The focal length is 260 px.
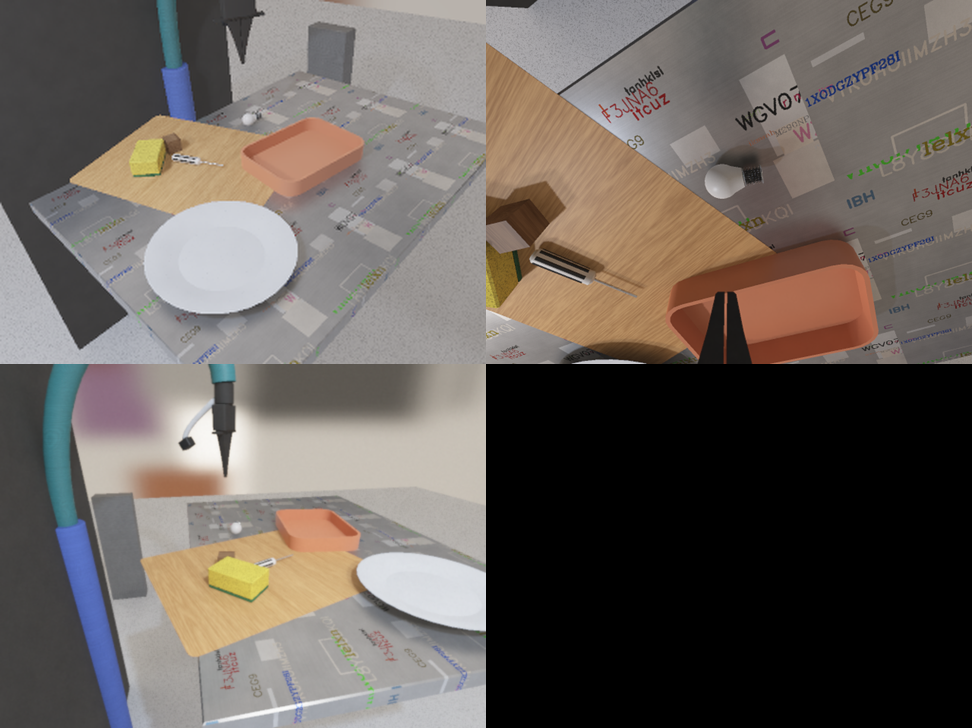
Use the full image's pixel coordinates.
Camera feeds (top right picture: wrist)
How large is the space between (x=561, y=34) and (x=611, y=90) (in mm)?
1044

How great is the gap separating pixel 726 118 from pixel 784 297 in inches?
9.78

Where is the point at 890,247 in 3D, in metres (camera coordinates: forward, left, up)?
(0.304, -0.185, -0.075)

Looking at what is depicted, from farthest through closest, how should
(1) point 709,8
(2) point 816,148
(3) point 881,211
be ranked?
(3) point 881,211 > (2) point 816,148 > (1) point 709,8

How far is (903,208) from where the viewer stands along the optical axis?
0.274m

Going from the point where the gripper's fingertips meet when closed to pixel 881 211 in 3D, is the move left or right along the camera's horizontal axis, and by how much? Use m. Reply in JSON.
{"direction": "right", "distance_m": 0.161}

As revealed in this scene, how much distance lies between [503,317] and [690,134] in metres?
0.382

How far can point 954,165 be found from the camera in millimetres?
248

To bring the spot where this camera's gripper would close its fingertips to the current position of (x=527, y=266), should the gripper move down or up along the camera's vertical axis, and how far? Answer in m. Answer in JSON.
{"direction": "down", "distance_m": 0.053}

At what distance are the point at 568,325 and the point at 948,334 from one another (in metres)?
0.561

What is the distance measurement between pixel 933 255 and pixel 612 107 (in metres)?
0.378

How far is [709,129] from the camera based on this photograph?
0.227 meters

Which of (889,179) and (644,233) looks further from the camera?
(644,233)

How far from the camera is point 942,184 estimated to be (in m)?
0.259

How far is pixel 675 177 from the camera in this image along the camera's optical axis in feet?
0.824

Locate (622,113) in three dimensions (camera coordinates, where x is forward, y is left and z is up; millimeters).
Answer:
(219, 88, 56)

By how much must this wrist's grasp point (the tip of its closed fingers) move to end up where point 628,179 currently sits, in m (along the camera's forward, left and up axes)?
(0.144, 0.094, 0.049)

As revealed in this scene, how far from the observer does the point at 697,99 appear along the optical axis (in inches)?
8.40

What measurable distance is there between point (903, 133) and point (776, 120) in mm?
112

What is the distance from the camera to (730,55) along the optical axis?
19.7cm

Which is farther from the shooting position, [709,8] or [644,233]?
[644,233]

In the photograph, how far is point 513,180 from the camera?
0.820ft

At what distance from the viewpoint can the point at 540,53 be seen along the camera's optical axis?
1008 millimetres

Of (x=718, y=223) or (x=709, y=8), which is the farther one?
(x=718, y=223)

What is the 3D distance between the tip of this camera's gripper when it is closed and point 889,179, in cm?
22.1

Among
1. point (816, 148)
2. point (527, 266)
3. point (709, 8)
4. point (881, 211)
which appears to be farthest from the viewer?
point (527, 266)

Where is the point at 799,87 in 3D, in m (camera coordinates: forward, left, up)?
(0.209, -0.056, 0.075)
